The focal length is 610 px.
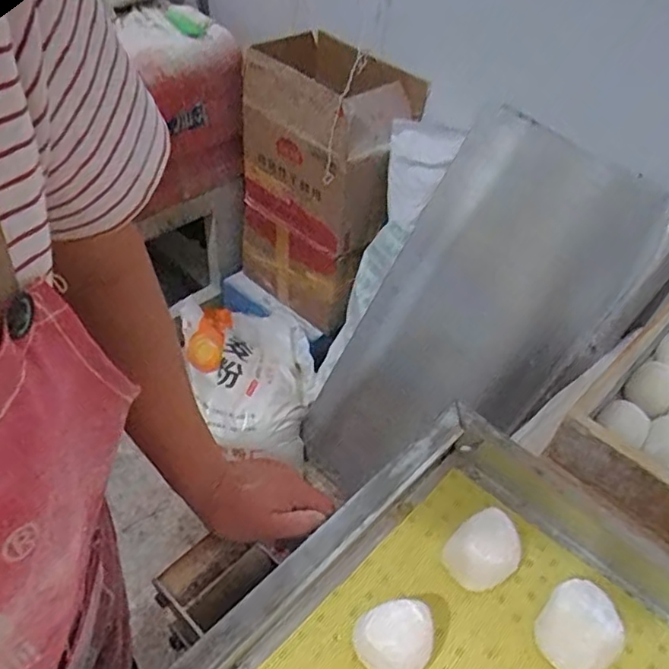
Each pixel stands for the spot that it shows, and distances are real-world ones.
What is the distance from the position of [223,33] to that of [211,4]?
273mm

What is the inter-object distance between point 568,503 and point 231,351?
102.0 centimetres

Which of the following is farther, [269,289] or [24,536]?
[269,289]

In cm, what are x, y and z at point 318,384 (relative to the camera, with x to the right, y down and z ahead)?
(-3.9, 12.0, 146.3)

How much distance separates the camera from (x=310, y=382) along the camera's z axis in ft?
4.848

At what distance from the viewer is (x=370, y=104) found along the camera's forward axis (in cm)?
121.5

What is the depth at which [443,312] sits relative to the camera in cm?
126.4

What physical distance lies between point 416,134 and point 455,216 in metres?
0.176

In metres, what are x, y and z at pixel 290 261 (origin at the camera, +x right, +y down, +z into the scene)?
(-0.106, -0.176, 1.473)

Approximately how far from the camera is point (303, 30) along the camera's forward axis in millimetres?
1380

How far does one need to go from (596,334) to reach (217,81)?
896mm

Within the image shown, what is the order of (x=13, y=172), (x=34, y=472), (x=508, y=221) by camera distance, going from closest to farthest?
(x=13, y=172)
(x=34, y=472)
(x=508, y=221)

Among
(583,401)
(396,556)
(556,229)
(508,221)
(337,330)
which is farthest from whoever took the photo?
(337,330)

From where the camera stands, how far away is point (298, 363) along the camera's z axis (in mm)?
1499

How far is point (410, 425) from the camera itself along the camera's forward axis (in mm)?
1324

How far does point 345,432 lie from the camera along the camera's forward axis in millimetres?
1419

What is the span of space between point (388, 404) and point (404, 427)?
2.43 inches

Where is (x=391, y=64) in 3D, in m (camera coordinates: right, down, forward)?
(0.114, -0.546, 1.227)

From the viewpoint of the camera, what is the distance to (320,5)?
1.330m

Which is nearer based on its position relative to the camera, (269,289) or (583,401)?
(583,401)

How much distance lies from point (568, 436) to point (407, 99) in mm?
810

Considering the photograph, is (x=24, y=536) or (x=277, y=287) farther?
(x=277, y=287)

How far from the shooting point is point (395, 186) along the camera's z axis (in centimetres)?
125.5
